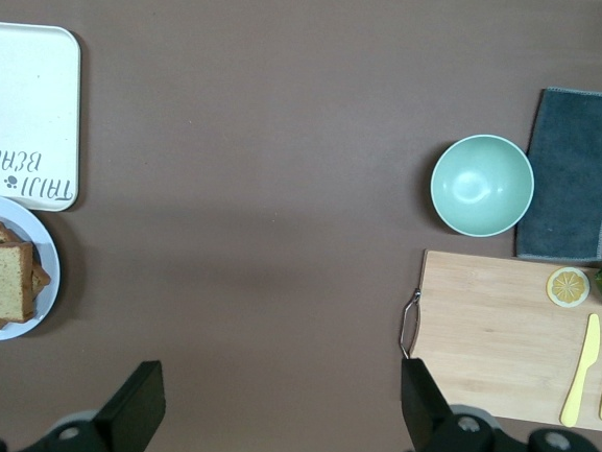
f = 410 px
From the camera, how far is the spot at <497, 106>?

Estimated at 55.4 cm.

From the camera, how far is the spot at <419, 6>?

Estimated at 54.5 cm.

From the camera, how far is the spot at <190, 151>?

Estimated at 59.2 cm.

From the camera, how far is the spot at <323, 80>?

Estimated at 56.6 cm.

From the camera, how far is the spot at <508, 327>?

Estimated at 57.7 cm.

